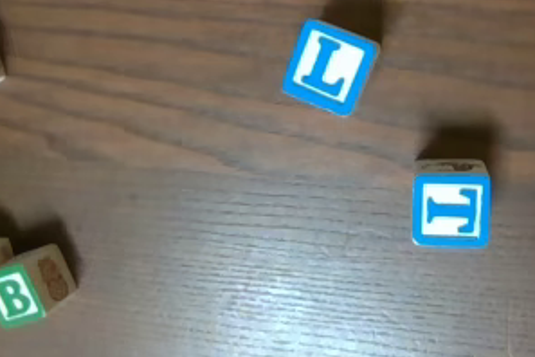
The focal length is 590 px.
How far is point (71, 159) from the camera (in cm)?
30.0
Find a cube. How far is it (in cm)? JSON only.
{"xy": [451, 181], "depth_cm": 23.2}
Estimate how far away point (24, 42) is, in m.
0.288
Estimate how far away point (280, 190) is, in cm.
28.1
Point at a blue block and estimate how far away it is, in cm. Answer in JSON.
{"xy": [335, 54], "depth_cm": 22.8}
